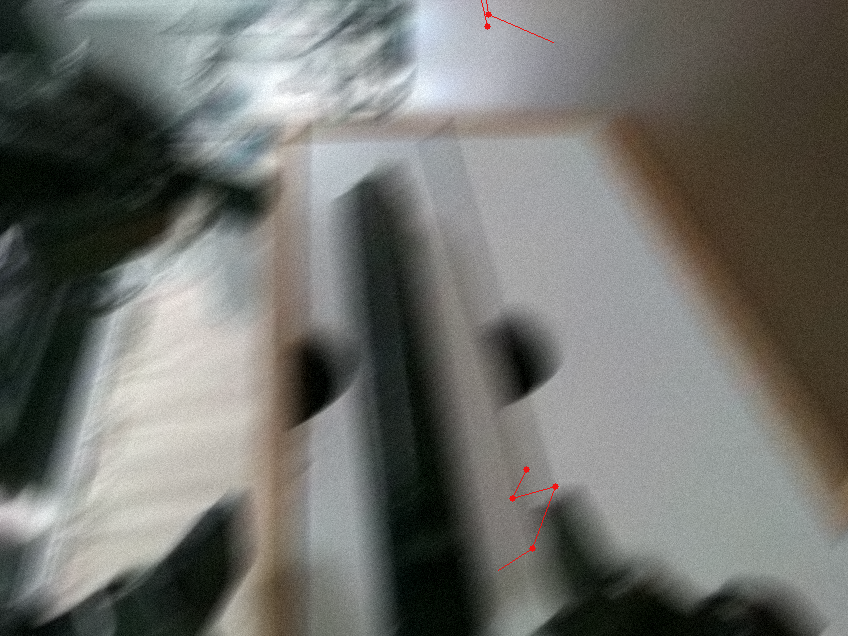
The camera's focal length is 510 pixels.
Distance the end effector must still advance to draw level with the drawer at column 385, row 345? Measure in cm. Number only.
1.7
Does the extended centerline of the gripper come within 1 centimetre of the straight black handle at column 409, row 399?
no
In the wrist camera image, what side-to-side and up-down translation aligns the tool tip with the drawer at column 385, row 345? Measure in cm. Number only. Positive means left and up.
(0.4, 4.5)
